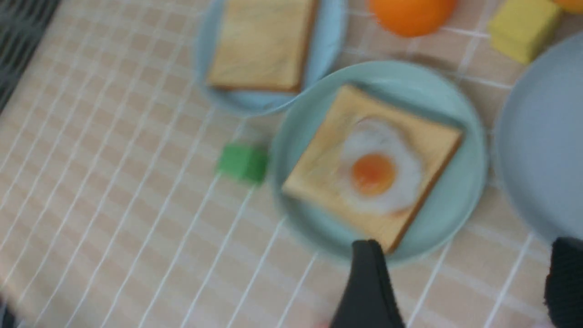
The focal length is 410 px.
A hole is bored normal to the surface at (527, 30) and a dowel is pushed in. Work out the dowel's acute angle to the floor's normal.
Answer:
7 deg
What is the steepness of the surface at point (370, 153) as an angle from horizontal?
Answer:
6 deg
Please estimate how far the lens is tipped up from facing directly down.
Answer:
31 deg
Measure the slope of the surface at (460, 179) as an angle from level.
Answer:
9 deg
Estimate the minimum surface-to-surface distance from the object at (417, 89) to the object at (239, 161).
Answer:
10 mm
